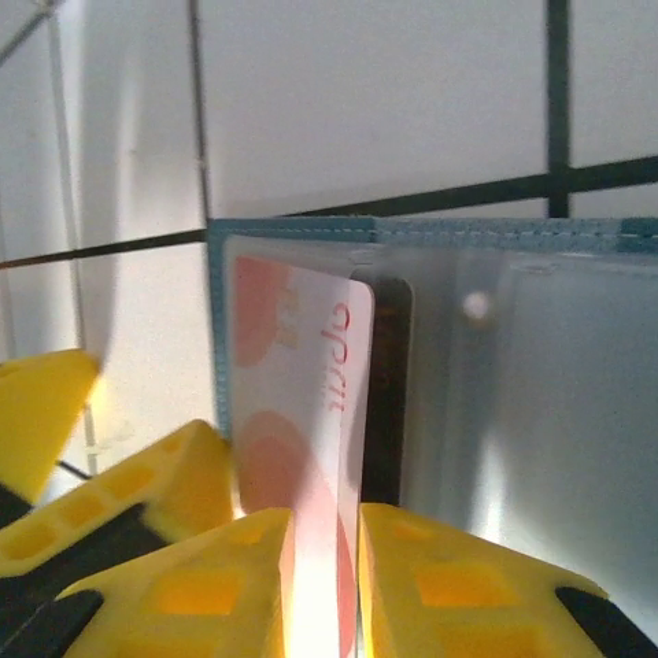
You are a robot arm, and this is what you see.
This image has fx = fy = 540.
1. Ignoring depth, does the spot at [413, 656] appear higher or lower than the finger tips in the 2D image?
lower
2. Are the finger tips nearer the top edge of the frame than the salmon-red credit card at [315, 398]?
no
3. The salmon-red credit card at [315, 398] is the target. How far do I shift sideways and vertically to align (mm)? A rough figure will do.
1 mm to the left; 13 mm up
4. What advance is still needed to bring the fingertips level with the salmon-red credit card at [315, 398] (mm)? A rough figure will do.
about 22 mm
